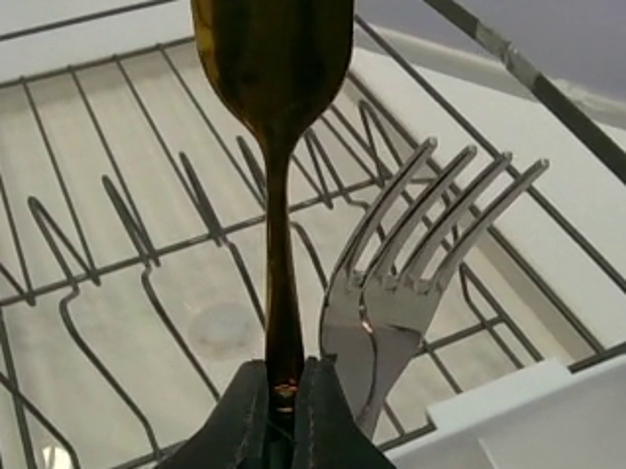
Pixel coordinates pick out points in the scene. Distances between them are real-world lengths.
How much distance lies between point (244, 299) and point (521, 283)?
0.14 meters

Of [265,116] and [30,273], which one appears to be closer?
[265,116]

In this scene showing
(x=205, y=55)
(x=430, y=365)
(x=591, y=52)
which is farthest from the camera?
(x=591, y=52)

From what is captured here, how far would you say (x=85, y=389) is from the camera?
1.167ft

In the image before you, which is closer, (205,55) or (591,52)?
(205,55)

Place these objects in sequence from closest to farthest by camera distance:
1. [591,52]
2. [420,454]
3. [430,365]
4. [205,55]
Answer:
[205,55] < [420,454] < [430,365] < [591,52]

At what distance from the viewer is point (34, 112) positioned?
0.49 meters

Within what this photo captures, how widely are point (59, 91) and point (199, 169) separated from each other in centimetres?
12.1

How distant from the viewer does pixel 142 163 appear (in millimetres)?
460

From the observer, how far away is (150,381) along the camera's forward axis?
35.7 centimetres

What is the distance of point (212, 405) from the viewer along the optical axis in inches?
13.68

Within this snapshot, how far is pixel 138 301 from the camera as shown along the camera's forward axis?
0.39m

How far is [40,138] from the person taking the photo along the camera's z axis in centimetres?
47.6

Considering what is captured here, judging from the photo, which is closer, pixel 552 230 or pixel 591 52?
pixel 552 230

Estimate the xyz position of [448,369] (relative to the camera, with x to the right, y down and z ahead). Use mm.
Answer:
(61, 61, 346)

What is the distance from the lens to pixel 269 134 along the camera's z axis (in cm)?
12.3

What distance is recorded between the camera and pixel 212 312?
15.19 inches

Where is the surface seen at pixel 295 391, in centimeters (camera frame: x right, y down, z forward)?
(-0.3, 2.6, 12.6)

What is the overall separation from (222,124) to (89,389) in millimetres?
198

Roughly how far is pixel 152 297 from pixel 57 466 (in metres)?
0.09

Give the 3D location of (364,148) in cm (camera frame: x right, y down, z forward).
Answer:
(3.0, -5.1, 46.5)

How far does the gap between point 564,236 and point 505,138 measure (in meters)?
0.10

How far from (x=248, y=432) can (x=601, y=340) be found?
12.83 inches
